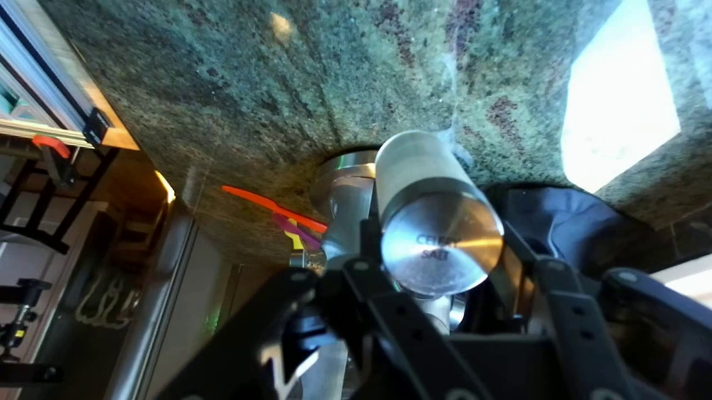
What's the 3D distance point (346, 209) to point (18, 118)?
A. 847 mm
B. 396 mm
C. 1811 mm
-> B
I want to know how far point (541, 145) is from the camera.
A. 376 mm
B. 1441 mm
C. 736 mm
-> A
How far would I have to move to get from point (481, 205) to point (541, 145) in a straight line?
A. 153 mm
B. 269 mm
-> B
